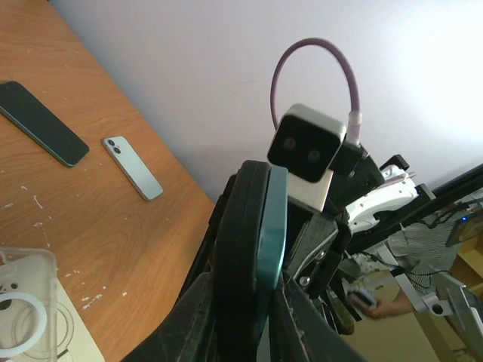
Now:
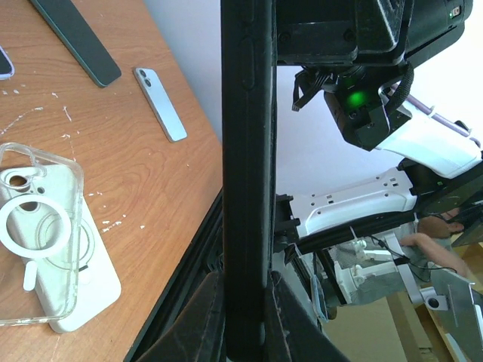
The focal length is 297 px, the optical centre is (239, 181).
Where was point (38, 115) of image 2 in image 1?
[8, 212]
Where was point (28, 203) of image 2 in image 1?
[1, 302]
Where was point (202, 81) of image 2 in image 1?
[173, 133]
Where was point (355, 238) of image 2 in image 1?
[349, 256]
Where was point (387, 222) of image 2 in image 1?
[375, 235]
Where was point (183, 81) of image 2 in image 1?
[154, 137]
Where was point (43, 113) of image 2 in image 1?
[13, 208]
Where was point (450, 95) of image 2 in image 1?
[405, 108]
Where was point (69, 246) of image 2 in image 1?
[47, 335]
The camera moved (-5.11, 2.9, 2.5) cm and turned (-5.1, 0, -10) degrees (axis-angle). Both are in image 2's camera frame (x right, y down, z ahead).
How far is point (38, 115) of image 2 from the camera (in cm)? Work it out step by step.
In image 1: (8, 212)
Lens distortion: small
Without the rotation = (8, 212) rotated by (5.1, 0, 10) degrees = (8, 145)
Shift in x = 8 - 38 = -30 px
Pixels from centre = 8 - 239 = -231 px
Depth = (focal length · move right - pixels from centre · move ahead) / shift = (297 · (-5.11) - (-231) · 2.5) / (-30) = (-1517.67 - (-577.5)) / (-30) = -940.17 / (-30) = 31.3 cm
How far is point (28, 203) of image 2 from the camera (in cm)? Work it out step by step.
In image 1: (1, 302)
Lens distortion: small
Without the rotation = (1, 302) rotated by (5.1, 0, 10) degrees = (-8, 231)
Shift in x = -8 - 28 = -36 px
Pixels from centre = -8 - 239 = -247 px
Depth = (focal length · move right - pixels from centre · move ahead) / shift = (297 · (-5.11) - (-247) · 2.5) / (-36) = (-1517.67 - (-617.5)) / (-36) = -900.17 / (-36) = 25.0 cm
